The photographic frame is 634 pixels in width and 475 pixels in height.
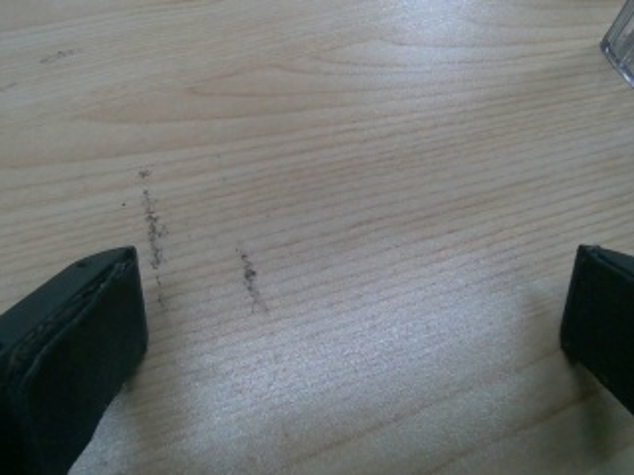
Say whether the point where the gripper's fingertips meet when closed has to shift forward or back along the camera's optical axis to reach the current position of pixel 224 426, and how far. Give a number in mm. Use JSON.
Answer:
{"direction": "back", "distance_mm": 22}

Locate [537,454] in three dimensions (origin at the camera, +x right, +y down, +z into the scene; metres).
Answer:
(0.046, 0.046, 0.091)

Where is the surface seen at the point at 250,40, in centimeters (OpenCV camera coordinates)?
(-2.2, -6.5, 14.1)

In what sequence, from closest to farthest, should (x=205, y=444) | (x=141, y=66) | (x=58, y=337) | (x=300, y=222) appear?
(x=58, y=337) < (x=205, y=444) < (x=300, y=222) < (x=141, y=66)

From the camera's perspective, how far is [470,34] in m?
0.146

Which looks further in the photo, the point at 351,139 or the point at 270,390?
the point at 351,139

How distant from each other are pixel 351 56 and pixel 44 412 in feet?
0.414

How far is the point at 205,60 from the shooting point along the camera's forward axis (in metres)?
0.137

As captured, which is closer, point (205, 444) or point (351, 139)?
point (205, 444)

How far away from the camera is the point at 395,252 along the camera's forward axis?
0.110 metres

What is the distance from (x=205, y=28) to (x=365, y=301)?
10.6 cm

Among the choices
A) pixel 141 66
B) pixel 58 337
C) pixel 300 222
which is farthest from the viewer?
pixel 141 66

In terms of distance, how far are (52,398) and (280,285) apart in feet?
0.180

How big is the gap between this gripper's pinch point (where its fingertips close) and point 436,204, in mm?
30

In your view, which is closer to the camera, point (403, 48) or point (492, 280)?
point (492, 280)

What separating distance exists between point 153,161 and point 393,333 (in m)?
0.080

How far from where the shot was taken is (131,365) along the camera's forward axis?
9.1cm

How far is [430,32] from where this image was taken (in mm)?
146

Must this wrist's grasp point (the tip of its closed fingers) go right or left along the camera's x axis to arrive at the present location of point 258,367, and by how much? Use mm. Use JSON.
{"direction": "left", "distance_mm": 20}

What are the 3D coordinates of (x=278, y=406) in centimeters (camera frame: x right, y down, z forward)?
(-0.8, 3.7, 9.3)

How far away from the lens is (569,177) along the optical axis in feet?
0.401

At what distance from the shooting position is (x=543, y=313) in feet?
0.343

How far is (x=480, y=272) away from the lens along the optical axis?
10.9 cm

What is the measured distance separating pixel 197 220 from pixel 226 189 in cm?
1.2

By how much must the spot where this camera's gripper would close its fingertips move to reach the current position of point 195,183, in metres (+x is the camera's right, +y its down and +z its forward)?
(-0.040, -0.023, 0.004)

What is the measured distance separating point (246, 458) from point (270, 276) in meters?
0.041

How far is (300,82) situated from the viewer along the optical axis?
134 mm
